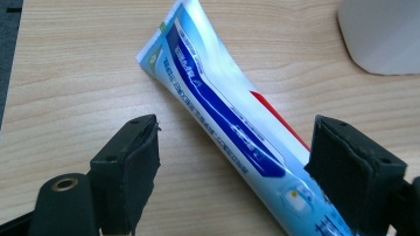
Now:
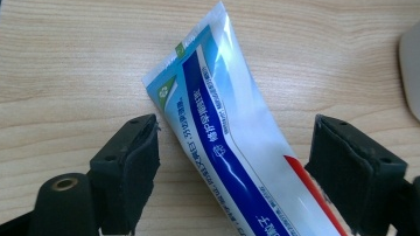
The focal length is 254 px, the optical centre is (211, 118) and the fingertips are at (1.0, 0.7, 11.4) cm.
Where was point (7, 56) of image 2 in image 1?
[28, 50]
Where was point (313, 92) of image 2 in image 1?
[273, 55]
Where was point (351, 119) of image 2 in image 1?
[307, 72]
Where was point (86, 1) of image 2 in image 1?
[88, 6]
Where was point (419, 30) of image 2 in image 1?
out of view
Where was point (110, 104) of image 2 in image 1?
[111, 78]
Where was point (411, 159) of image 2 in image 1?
[360, 98]
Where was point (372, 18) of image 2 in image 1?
out of view
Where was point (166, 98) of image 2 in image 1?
[155, 62]
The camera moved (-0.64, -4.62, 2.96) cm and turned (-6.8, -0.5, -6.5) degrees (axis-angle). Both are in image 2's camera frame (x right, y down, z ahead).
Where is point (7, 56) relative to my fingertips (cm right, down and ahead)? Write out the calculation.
In image 1: (28, 50)
Lens distortion: small
Corrected for the turn = (28, 50) rotated by (6.8, 0.5, 6.5) degrees = (34, -4)
Shift in y = -4 − 56 = -60 px
Pixels from centre = -4 − 118 = -122 px
Depth = (focal length × move down − pixels from centre × move ahead) / shift = (254 × (-4.62) − (-122) × 2.96) / (-60) = (-1173.48 − (-361.12)) / (-60) = -812.36 / (-60) = 13.5 cm
Right of the camera ≈ -11.0 cm
Down from the camera ≈ -3.3 cm
Offset = (right, down, depth) − fingertips = (-11.0, -3.3, 13.5) − (1.0, 0.7, 11.4) = (-12.0, -4.0, 2.1) cm
Between the fingers? no
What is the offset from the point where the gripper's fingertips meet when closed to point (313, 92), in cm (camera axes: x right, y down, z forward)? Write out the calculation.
In image 1: (273, 55)
Lens distortion: small
Corrected for the turn = (273, 55) rotated by (6.8, 0.5, 6.5) degrees = (286, 30)
Shift in y = 30 − 92 = -62 px
Pixels from centre = 30 − 118 = -88 px
Depth = (focal length × move down − pixels from centre × move ahead) / shift = (254 × (-4.62) − (-88) × 2.96) / (-62) = (-1173.48 − (-260.48)) / (-62) = -913 / (-62) = 14.7 cm
Right of the camera = (x − centre x) × depth / focal length = (313 − 211) × 14.7 / 254 = 5.9 cm
Down from the camera = (y − centre y) × depth / focal length = (92 − 118) × 14.7 / 254 = -1.5 cm
Offset = (right, down, depth) − fingertips = (5.9, -1.5, 14.7) − (1.0, 0.7, 11.4) = (4.9, -2.2, 3.3) cm
Between the fingers? no
